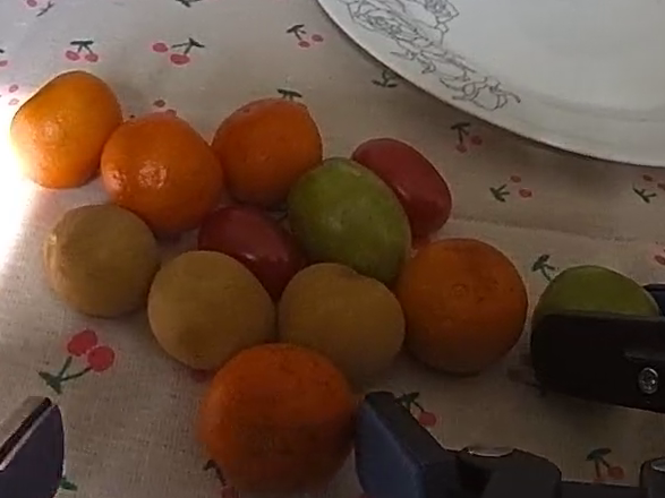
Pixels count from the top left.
- lens-to-smooth red oval fruit at [417, 186] distance: 217 millimeters
- the round orange fruit at [159, 170] width estimate: 31 millimeters
